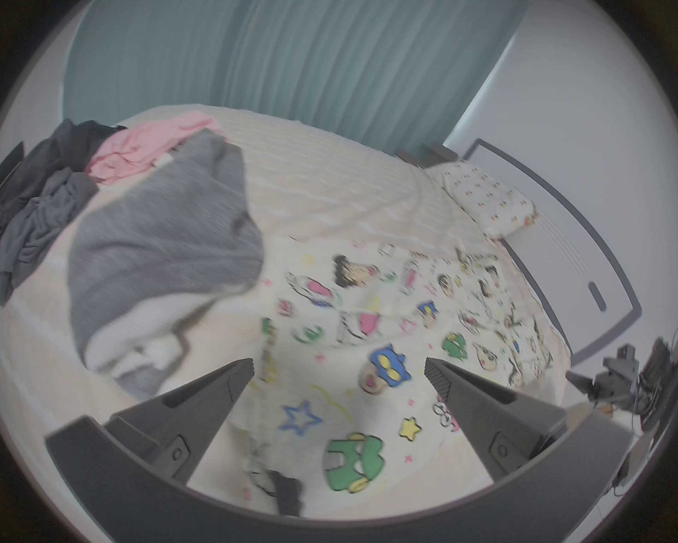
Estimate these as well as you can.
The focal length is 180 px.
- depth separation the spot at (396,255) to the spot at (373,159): 46.6cm.
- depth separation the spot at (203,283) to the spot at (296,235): 12.1cm.
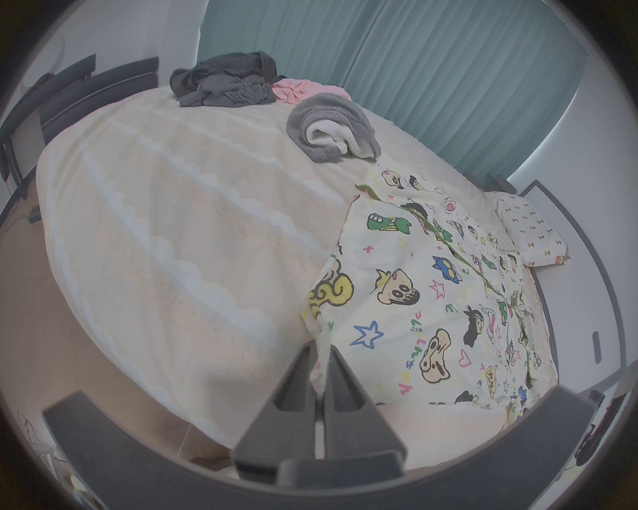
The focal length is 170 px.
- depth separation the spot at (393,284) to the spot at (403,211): 6.5cm.
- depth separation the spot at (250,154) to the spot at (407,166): 20.0cm.
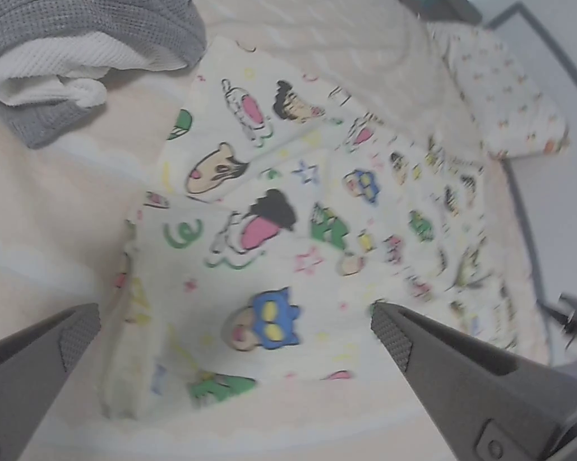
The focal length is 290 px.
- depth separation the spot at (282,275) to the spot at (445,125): 41.3cm.
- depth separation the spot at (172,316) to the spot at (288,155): 9.1cm.
